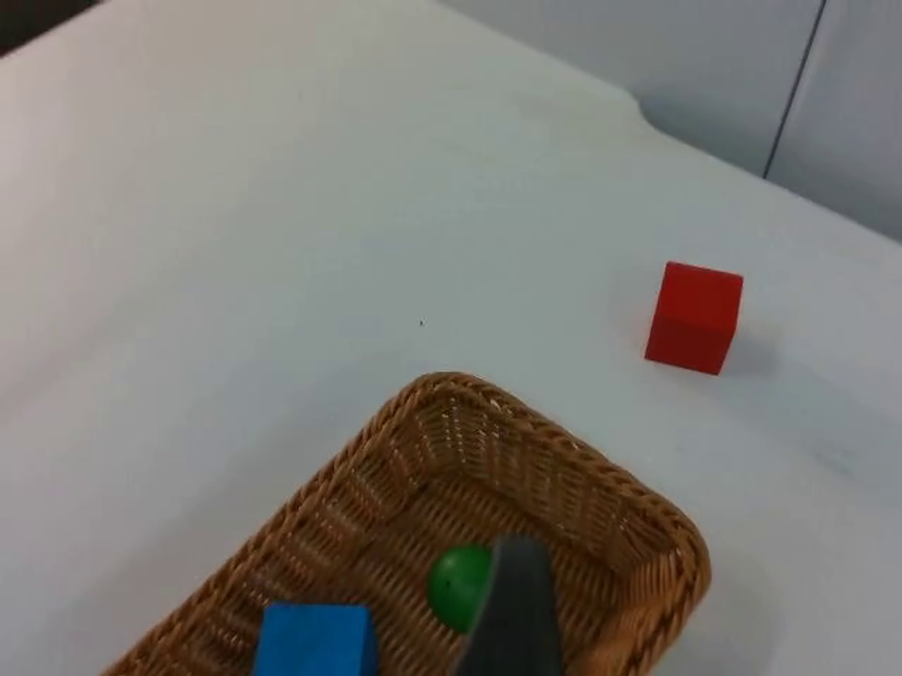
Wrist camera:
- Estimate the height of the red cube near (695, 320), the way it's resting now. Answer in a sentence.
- As it sits, the red cube near (695, 320) is 0.049 meters tall.
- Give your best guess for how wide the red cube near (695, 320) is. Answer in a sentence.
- The red cube near (695, 320) is approximately 0.050 meters in width.
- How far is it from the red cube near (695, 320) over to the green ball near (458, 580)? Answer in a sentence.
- The direct distance between the red cube near (695, 320) and the green ball near (458, 580) works out to 0.227 meters.
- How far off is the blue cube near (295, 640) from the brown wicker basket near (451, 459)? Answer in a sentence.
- The brown wicker basket near (451, 459) and the blue cube near (295, 640) sit about 0.151 meters from each other.
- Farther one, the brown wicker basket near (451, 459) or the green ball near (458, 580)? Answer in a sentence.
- Of the two, the brown wicker basket near (451, 459) and the green ball near (458, 580), the farther is the brown wicker basket.
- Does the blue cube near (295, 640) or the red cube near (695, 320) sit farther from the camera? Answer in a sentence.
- Given the blue cube near (295, 640) and the red cube near (695, 320), the farther one from the lens is the red cube.
